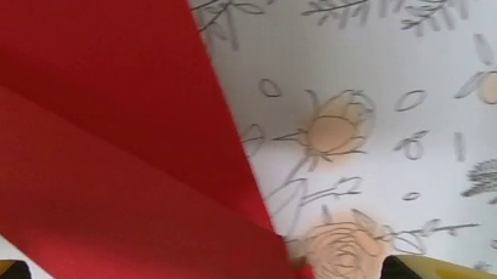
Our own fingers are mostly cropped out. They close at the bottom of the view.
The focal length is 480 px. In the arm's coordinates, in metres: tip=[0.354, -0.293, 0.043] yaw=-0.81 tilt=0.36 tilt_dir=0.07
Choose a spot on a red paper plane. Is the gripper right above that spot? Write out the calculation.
Red paper plane: pixel (84, 142)
Where the gripper would land: (183, 232)
Gap right in the picture ~ -0.022 m
Gap up in the picture ~ 0.024 m
Picture right, in the arm's axes = (cos(yaw), sin(yaw)) = (cos(-0.81), sin(-0.81)) = (0.689, -0.724)
Picture up, in the arm's axes = (-sin(yaw), cos(yaw)) = (0.724, 0.689)
Move = gap right * picture right + gap up * picture up = -0.022 * (0.689, -0.724) + 0.024 * (0.724, 0.689) = (0.002, 0.032) m
Target = tip + move = (0.354, -0.293) + (0.002, 0.032) = (0.356, -0.261) m
Length of the move = sqrt(0.002**2 + 0.032**2) = 0.032 m
Lined up (within 0.02 m)? 0.032 >= 0.02, so no
